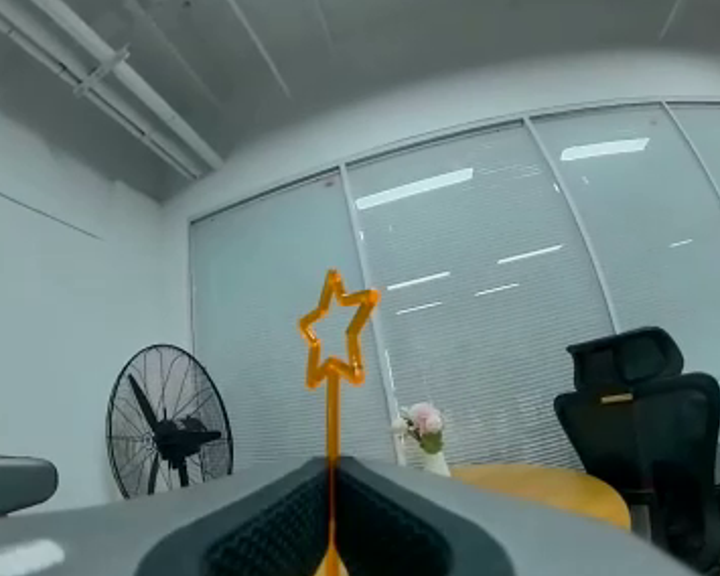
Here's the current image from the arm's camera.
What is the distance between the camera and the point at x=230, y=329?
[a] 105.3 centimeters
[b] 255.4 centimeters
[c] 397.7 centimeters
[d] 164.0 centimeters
[d]
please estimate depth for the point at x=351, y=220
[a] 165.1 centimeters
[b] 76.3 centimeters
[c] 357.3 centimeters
[a]
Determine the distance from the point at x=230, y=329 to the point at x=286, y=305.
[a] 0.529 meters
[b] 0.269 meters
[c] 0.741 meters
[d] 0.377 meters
[d]
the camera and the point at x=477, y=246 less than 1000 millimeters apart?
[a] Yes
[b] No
[b]
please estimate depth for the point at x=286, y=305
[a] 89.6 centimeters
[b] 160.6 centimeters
[b]
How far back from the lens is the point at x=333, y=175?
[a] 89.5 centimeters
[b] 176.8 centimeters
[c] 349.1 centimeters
[b]
